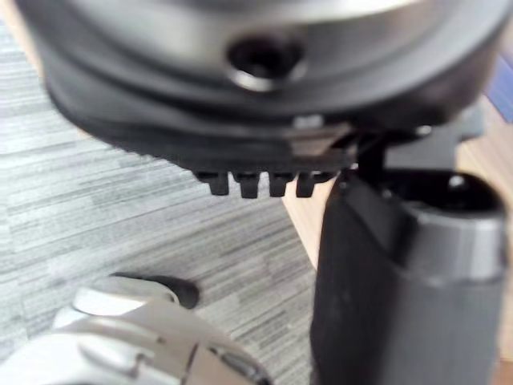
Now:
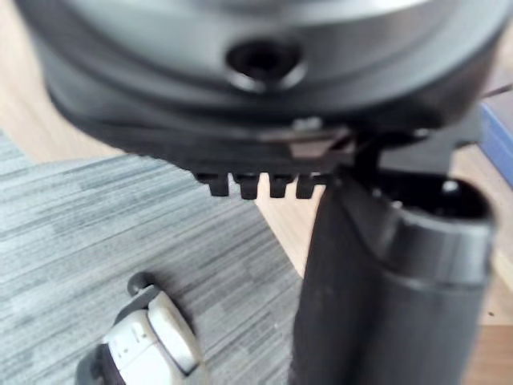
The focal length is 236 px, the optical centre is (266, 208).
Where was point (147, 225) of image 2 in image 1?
[177, 208]
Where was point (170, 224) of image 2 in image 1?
[198, 210]
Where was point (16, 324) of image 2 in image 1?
[49, 284]
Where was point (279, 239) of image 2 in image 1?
[301, 238]
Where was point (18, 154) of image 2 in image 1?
[68, 127]
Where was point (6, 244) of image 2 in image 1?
[49, 209]
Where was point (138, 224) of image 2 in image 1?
[168, 205]
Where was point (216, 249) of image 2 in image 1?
[238, 240]
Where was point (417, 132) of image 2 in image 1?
on the gripper
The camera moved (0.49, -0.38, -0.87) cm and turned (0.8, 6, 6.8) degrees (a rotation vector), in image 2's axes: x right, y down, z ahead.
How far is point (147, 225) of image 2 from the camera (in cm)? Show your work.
In image 1: (177, 208)
Lens distortion: small
With the camera's turn undone = (177, 208) rotated by (-0.8, -6, -6.8) degrees = (148, 224)
Disparity in x = 148 − 147 = 1 px, too small to triangulate
Estimated depth ≈ 54.6 cm
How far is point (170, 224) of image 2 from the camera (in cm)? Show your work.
In image 1: (198, 210)
Lens distortion: small
With the camera's turn undone = (198, 210) rotated by (-0.8, -6, -6.8) degrees = (171, 223)
Disparity in x = 171 − 170 = 1 px, too small to triangulate
Estimated depth ≈ 56.1 cm
